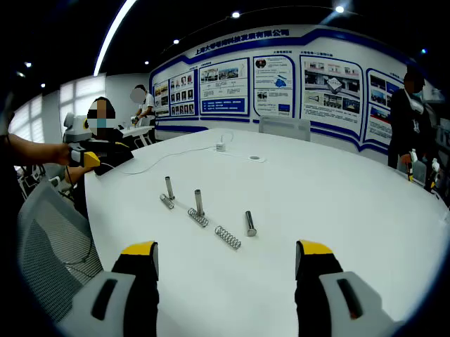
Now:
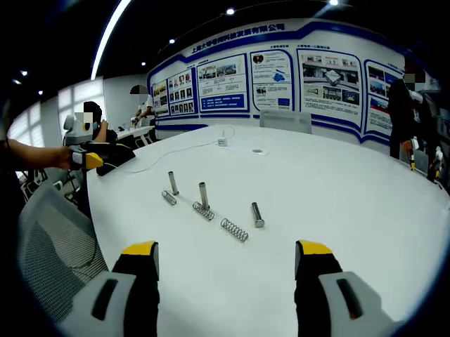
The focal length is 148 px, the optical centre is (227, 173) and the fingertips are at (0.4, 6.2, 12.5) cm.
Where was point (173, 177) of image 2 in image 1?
[169, 182]
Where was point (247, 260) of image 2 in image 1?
[239, 267]
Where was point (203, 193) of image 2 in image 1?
[198, 200]
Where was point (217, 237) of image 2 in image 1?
[211, 244]
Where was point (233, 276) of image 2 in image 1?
[225, 282]
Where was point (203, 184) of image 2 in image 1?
[199, 191]
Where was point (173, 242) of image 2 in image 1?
[170, 246]
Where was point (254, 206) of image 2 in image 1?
[247, 215]
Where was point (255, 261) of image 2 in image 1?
[247, 268]
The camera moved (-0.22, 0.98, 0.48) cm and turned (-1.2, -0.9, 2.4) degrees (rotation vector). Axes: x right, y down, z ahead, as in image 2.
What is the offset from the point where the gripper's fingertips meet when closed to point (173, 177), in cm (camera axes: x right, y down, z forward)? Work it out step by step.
Match in image 1: (169, 182)
Lens distortion: small
With the camera's turn undone = (169, 182) rotated by (1.2, 0.9, -2.4) degrees = (172, 181)
Parallax in y = 181 - 177 = 4 px, too small to triangulate
Depth by eye: about 32.2 cm
Right of the camera: about -12.3 cm
Down from the camera: about 0.9 cm
From the fingertips = (right, down, depth) - fingertips = (-12.3, 0.9, 32.2) - (0.4, 6.2, 12.5) = (-12.7, -5.3, 19.7) cm
Between the fingers? no
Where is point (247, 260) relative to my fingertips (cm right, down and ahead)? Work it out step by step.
Match in image 1: (239, 267)
Lens distortion: too large to triangulate
Depth by eye: about 18.1 cm
Right of the camera: about 2.8 cm
Down from the camera: about 12.1 cm
From the fingertips = (right, down, depth) - fingertips = (2.8, 12.1, 18.1) - (0.4, 6.2, 12.5) = (2.4, 5.9, 5.6) cm
Between the fingers? no
